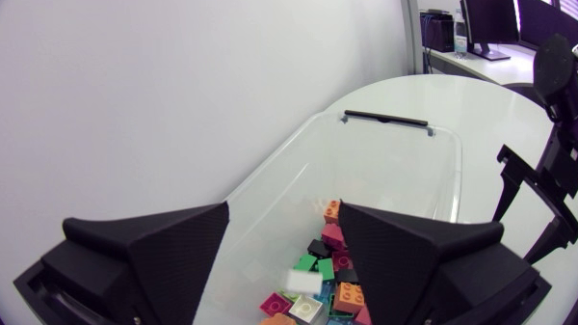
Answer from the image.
In camera coordinates, the spot at pixel (168, 37) has a depth of 29.6 cm.
In camera coordinates, the spot at pixel (303, 151) has a depth of 25.9 cm.
In camera coordinates, the spot at pixel (451, 163) has a depth of 16.5 cm.
In camera coordinates, the spot at pixel (291, 314) has a depth of 22.9 cm.
